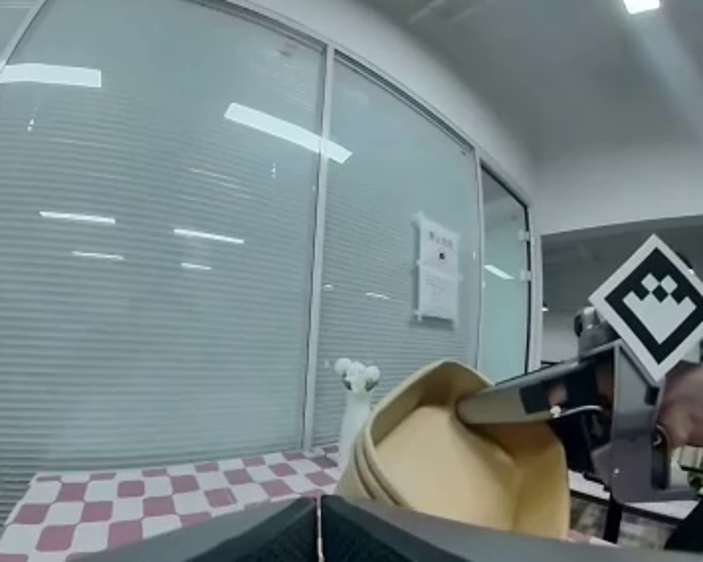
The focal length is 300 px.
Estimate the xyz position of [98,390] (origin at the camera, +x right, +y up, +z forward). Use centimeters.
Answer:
(-62.7, -24.9, 54.6)

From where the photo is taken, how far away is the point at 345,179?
1141mm

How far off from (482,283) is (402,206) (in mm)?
702

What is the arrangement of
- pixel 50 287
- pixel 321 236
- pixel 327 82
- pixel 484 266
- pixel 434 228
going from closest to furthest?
pixel 50 287 < pixel 321 236 < pixel 327 82 < pixel 434 228 < pixel 484 266

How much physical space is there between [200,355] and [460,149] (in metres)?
1.762

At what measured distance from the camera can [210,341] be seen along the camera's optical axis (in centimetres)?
75.5

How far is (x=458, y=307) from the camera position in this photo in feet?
4.968

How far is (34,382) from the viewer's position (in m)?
0.448

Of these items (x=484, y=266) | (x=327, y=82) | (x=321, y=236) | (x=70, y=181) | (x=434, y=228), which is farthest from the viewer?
(x=484, y=266)

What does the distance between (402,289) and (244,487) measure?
0.951 metres

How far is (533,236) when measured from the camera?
7.776 ft

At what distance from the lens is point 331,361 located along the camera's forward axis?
996mm

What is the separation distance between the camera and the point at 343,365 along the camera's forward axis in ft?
2.595

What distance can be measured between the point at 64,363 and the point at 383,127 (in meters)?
1.452

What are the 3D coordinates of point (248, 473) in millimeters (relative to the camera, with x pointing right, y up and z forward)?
(-259, -492, 629)

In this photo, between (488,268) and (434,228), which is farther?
(488,268)

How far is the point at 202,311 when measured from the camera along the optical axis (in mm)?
755

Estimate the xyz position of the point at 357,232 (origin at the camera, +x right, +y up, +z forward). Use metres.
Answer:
(0.023, 0.183, 1.139)

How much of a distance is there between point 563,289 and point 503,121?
4102 millimetres

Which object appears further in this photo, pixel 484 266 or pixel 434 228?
pixel 484 266

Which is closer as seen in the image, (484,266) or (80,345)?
(80,345)

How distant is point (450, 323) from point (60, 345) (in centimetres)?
152.8

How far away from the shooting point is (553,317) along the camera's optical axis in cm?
521.9
